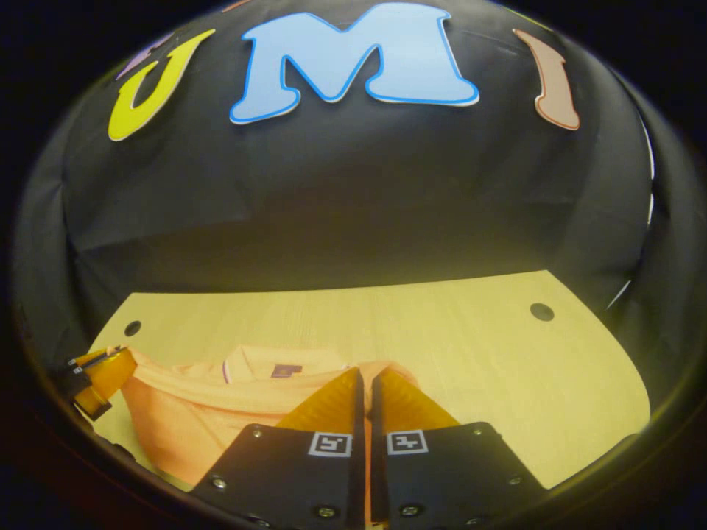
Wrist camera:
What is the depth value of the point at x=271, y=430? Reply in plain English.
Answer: The point at x=271, y=430 is at a depth of 2.5 inches.
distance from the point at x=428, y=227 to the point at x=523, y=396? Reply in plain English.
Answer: The Euclidean distance from the point at x=428, y=227 to the point at x=523, y=396 measures 12.5 inches.
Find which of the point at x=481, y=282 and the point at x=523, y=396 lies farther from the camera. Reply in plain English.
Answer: Ranking the point at x=481, y=282 and the point at x=523, y=396 by depth, the farther comes out as the point at x=481, y=282.
